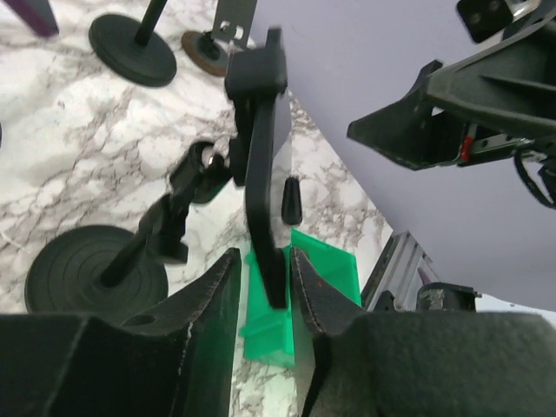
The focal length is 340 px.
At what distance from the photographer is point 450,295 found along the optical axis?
1.430ft

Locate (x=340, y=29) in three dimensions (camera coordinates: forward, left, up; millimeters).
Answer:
(650, -114, 352)

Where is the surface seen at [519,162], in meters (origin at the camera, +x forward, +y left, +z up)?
(0.280, -0.198, 0.041)

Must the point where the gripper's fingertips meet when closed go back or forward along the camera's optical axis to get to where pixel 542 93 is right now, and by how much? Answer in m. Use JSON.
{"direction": "forward", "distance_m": 0.042}

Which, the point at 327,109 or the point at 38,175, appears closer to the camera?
the point at 38,175

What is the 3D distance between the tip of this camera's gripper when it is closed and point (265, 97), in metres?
0.066

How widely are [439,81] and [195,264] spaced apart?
29.0 cm

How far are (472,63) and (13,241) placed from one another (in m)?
0.350

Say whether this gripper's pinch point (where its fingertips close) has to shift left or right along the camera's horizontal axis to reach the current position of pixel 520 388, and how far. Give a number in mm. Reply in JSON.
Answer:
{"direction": "right", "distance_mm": 28}

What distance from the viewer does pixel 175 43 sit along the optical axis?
532 millimetres

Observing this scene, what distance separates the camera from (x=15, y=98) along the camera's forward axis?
325 millimetres

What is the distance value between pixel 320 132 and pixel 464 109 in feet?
1.769

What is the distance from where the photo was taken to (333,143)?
0.745 m

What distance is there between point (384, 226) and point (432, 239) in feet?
0.382

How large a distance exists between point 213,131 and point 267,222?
0.413 metres

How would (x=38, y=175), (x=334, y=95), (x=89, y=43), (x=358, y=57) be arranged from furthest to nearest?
(x=334, y=95)
(x=358, y=57)
(x=89, y=43)
(x=38, y=175)

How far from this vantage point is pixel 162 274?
327 millimetres

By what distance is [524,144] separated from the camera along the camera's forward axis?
0.238 m

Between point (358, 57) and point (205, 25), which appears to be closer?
point (205, 25)

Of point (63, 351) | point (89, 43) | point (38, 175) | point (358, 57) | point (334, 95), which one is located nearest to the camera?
point (63, 351)

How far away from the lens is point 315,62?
696mm

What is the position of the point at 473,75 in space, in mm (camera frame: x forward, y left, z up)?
(191, -109, 78)

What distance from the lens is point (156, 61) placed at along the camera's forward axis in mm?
457

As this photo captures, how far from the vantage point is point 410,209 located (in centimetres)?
72.9

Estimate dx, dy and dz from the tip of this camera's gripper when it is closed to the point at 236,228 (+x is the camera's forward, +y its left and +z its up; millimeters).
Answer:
(288, 50, -2)

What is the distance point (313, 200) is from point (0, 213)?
41.8cm

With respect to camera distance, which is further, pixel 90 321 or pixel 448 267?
pixel 448 267
